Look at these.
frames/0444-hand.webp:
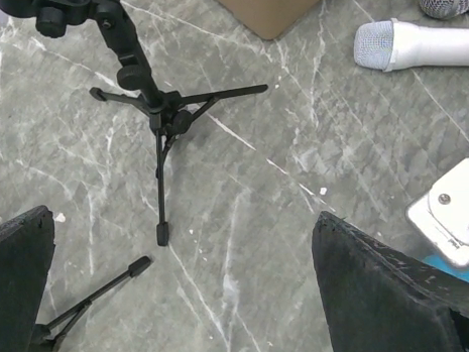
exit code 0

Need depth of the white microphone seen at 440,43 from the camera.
414 mm
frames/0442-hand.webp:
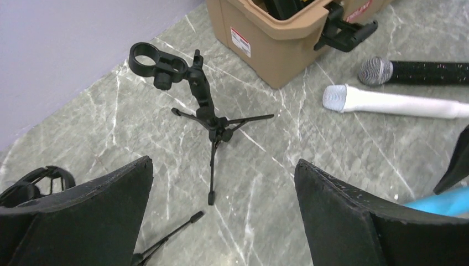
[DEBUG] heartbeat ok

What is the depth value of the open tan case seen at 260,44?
386 mm
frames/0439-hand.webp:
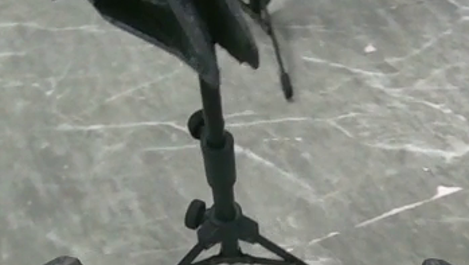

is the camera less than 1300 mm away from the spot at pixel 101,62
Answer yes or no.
Yes
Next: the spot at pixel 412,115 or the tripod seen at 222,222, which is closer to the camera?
The tripod seen at 222,222
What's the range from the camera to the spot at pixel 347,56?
593 mm
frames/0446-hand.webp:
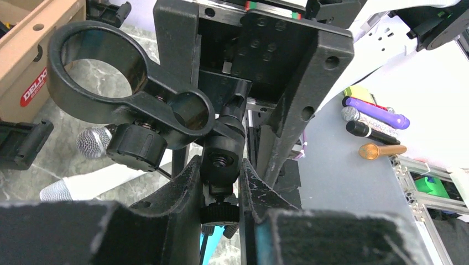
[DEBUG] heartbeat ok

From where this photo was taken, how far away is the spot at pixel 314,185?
558 mm
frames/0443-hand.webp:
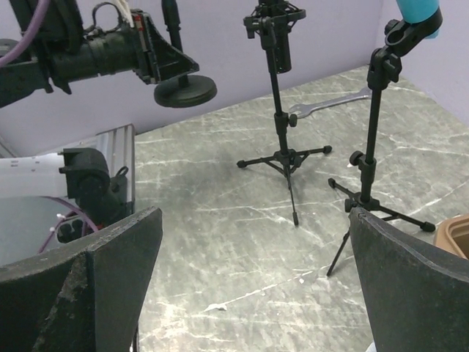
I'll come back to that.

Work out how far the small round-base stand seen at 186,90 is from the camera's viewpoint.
556 mm
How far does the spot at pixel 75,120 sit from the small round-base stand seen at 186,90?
424 mm
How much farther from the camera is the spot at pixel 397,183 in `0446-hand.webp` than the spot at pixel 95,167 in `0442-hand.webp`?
269 mm
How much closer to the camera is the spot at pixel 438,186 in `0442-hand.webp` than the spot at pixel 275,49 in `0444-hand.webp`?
207 mm
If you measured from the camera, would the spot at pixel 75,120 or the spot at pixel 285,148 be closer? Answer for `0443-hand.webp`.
The spot at pixel 285,148
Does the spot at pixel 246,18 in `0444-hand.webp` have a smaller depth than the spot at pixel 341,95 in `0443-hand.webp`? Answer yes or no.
Yes
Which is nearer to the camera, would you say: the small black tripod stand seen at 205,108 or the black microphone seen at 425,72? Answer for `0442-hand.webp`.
The small black tripod stand
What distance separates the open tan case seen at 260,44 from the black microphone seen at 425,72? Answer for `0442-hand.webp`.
298 mm
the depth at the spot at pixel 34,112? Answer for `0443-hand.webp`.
804 mm
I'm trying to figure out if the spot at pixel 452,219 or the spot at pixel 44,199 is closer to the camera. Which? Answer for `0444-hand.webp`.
The spot at pixel 452,219
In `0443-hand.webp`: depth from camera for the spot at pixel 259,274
504 mm
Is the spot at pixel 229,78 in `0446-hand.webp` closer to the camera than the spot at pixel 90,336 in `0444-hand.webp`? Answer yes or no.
Yes
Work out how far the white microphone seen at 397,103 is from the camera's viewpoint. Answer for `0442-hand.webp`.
400 mm
